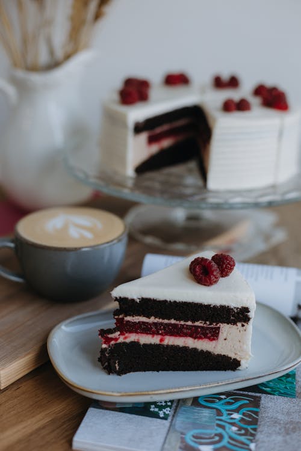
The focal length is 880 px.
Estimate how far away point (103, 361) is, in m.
0.626
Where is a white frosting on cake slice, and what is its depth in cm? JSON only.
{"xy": [189, 288], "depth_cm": 62.9}
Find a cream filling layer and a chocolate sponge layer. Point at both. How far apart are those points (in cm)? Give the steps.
Cream filling layer: pixel (221, 346), depth ≈ 64.3 cm
Chocolate sponge layer: pixel (161, 358), depth ≈ 64.1 cm
Offset in the image plane ≈ 4.5 cm
Depth offset = 64.3 − 64.1 = 0.2 cm
Straight-line distance = √(offset in the image plane² + depth offset²) = √(4.5² + 0.2²) = 4.5 cm
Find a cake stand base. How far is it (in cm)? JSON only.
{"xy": [205, 230], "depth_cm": 90.2}
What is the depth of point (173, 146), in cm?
96.1
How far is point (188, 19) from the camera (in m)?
1.020
